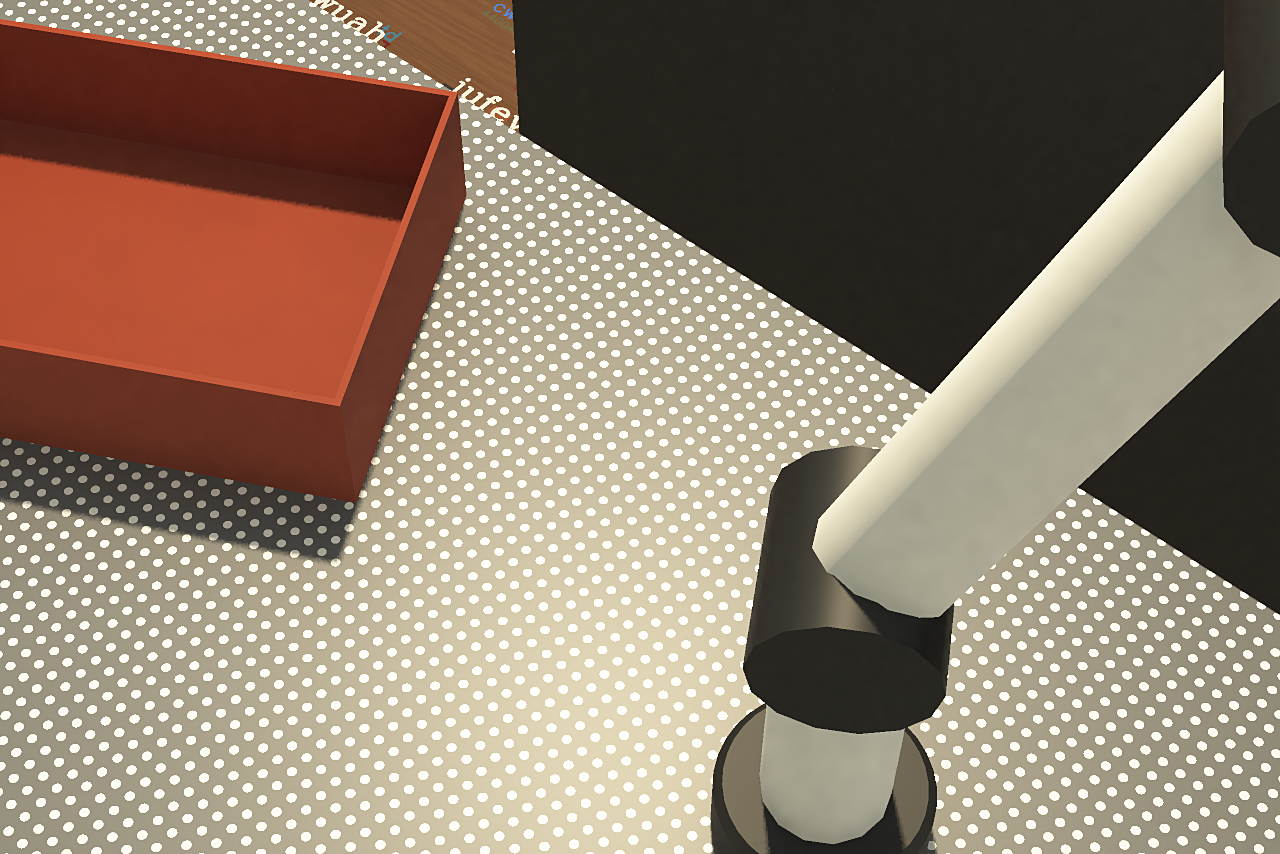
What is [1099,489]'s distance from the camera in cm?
167.4

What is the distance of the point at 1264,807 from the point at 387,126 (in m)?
0.543

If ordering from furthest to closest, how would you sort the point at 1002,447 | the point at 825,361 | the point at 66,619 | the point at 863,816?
the point at 825,361 → the point at 66,619 → the point at 863,816 → the point at 1002,447

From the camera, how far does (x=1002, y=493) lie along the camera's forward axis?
0.699 meters

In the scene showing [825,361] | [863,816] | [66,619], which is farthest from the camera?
[825,361]

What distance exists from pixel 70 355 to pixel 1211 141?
59.2cm

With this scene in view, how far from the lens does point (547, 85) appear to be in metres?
1.834

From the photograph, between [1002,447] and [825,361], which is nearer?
[1002,447]

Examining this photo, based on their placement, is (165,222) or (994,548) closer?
(994,548)

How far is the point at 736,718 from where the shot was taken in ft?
3.234

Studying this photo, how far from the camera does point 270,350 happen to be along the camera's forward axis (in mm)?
1106

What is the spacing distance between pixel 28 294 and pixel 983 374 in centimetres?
61.1

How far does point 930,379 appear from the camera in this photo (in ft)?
5.682

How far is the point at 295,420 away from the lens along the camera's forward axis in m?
1.010

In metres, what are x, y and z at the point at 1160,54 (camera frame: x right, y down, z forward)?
(0.318, -0.228, 1.352)

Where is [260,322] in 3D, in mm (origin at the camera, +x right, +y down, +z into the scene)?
(-192, -53, 1117)

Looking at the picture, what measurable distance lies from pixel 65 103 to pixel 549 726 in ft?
1.477

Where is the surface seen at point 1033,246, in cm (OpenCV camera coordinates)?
(27.5, -12.6, 154.7)

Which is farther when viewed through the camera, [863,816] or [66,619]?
[66,619]

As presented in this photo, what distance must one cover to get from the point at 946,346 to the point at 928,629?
939mm

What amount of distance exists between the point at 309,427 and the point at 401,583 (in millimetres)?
84

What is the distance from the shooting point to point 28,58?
3.796 ft

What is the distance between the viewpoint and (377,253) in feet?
3.756
